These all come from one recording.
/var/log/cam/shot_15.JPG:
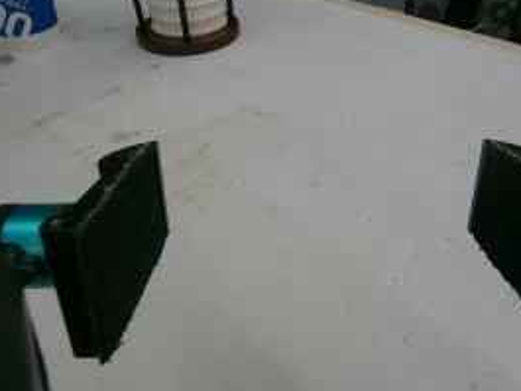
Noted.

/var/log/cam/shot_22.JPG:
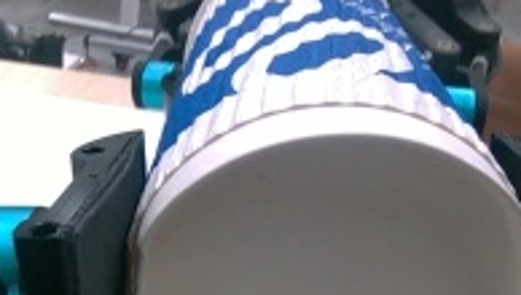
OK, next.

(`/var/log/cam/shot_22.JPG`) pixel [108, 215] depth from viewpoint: 0.08 m
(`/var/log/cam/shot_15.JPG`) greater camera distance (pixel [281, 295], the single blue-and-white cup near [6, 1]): The single blue-and-white cup near [6, 1]
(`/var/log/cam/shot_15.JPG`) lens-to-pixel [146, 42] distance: 0.42 m
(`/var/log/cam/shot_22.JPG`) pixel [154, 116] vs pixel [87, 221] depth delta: 0.40 m
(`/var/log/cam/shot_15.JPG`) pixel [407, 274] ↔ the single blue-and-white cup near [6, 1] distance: 0.43 m
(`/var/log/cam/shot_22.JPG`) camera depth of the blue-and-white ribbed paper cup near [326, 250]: 0.08 m
